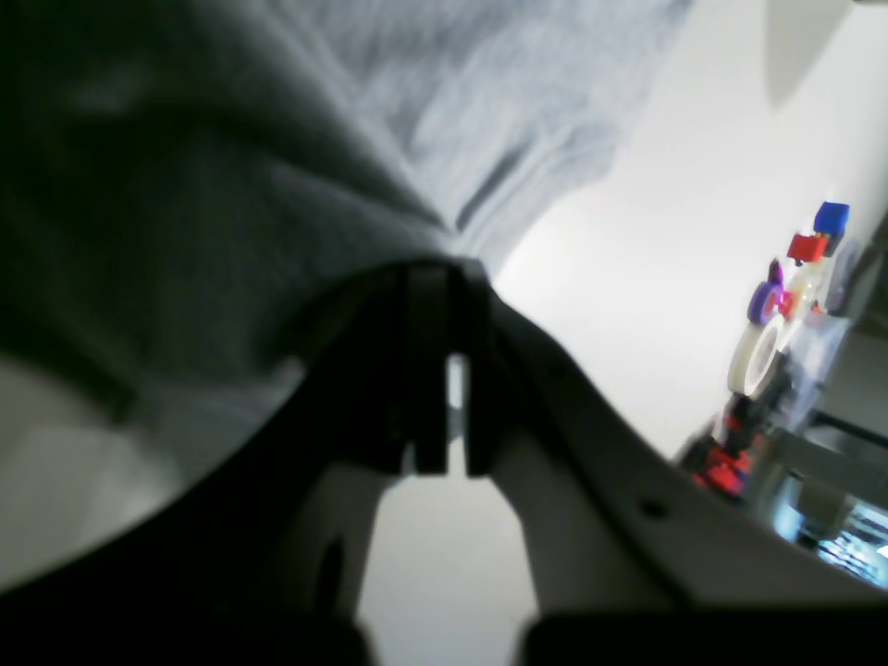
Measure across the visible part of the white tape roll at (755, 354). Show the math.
True span ≈ 10.2 cm
Edge pixels: (737, 392), (769, 320)
Span in the image = √((769 - 737)² + (392 - 320)²) = 79 px
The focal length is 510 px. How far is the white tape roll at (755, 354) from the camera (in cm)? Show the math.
Distance from the camera = focal length · true span / span in the image = 510 · 10.2 / 79 = 65.8 cm
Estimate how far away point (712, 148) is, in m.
0.404
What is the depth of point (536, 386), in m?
0.078
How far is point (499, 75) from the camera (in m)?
0.203
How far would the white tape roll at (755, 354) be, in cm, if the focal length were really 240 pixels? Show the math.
Distance from the camera = focal length · true span / span in the image = 240 · 10.2 / 79 = 31.0 cm
